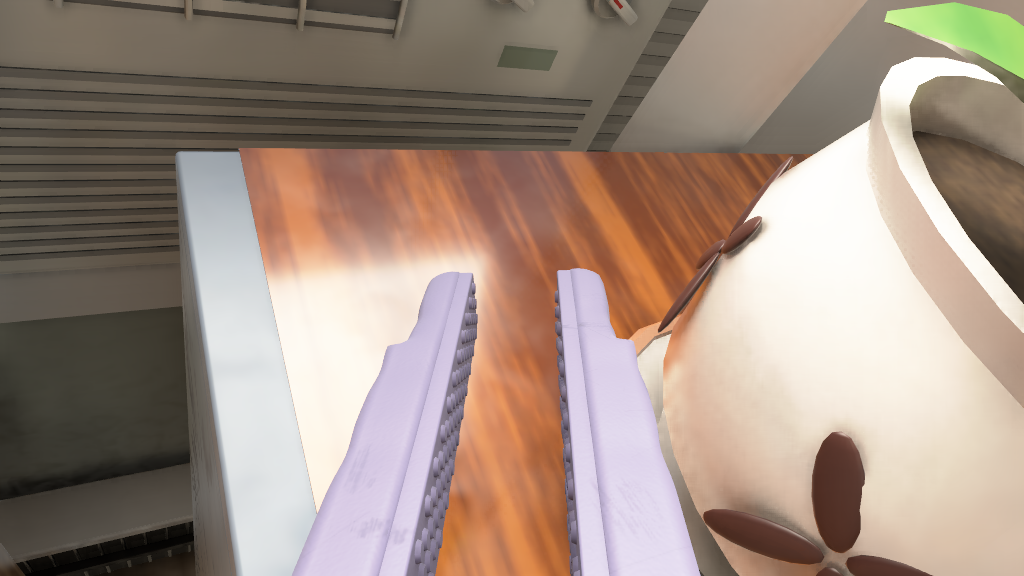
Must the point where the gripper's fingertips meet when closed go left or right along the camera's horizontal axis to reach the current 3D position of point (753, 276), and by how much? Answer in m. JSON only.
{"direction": "right", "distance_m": 0.053}

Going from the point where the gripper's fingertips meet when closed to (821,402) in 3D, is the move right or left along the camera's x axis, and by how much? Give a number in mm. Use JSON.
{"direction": "right", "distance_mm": 58}

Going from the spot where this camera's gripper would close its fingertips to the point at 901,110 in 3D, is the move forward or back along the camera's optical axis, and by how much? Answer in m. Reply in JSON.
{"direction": "back", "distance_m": 0.035}

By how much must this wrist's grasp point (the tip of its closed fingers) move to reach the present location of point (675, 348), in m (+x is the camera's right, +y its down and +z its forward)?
(0.045, 0.014, 0.015)

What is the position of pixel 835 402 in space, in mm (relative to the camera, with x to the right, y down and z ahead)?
(61, 21, 122)

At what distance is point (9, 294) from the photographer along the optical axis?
44.1cm

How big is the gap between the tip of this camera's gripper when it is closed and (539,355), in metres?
0.075

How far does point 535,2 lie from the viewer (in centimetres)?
39.2

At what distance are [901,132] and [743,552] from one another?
9.8cm

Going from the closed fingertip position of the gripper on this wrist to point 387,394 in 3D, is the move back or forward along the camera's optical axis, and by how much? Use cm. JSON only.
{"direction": "back", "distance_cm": 5.4}

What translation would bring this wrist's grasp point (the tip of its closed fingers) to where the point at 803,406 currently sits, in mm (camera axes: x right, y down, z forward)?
(56, 20, -41)

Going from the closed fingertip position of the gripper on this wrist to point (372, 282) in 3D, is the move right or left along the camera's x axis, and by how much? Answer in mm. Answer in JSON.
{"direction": "left", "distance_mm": 51}

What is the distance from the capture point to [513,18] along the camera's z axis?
396 millimetres

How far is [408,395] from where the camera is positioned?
0.370 feet

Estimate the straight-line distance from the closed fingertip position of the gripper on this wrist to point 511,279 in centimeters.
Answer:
8.9

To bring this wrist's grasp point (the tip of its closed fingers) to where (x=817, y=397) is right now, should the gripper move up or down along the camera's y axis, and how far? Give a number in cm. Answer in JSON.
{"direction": "down", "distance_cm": 1.8}

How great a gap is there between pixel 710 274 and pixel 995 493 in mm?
87

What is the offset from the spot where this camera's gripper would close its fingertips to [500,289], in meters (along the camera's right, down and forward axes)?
(-0.006, -0.003, 0.084)

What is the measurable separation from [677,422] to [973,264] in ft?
0.274

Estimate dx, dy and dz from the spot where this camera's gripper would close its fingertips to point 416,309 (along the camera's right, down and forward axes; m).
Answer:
(-0.035, 0.004, 0.064)
